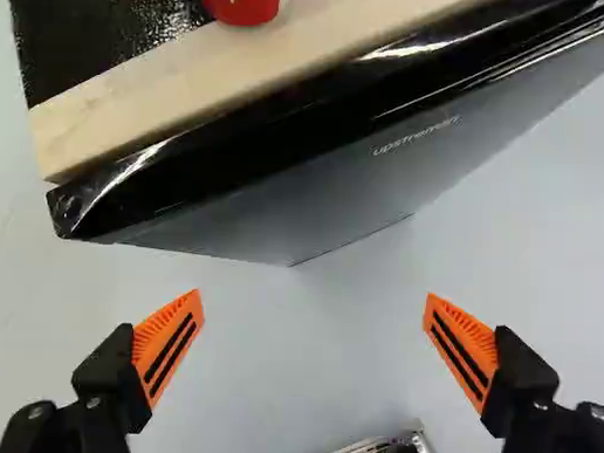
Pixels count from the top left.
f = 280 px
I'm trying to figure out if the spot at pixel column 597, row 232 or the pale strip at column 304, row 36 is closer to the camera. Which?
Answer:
The pale strip at column 304, row 36.
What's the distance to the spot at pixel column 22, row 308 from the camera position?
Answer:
Somewhere near 0.979 metres.
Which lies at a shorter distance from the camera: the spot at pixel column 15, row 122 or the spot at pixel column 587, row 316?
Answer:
The spot at pixel column 587, row 316 is closer.
